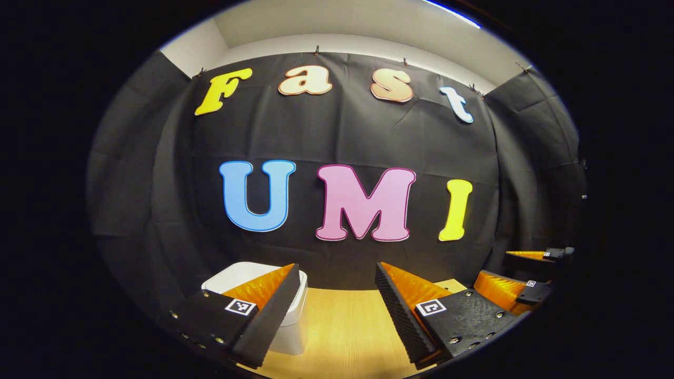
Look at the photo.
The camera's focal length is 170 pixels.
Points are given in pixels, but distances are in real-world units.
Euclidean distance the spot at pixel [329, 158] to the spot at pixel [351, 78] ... 46 centimetres
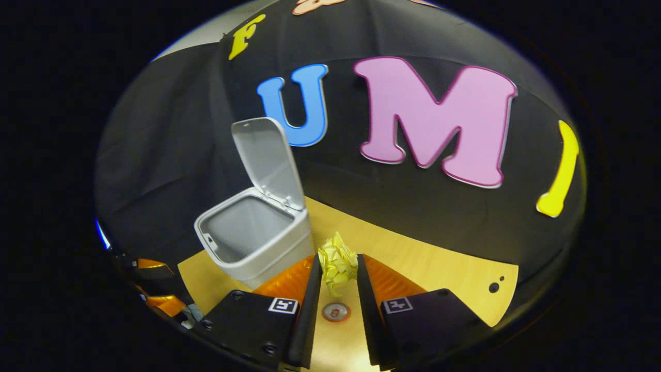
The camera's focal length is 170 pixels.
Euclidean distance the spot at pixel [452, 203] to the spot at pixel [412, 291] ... 36 centimetres
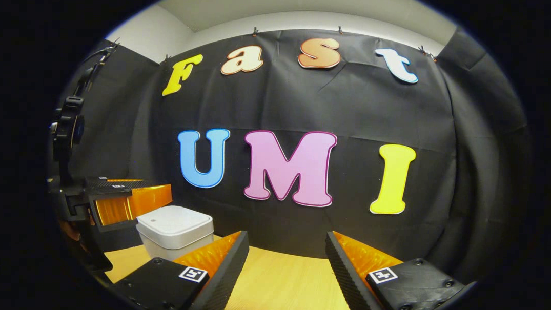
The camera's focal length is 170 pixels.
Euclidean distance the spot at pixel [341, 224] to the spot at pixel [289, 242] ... 24 centimetres
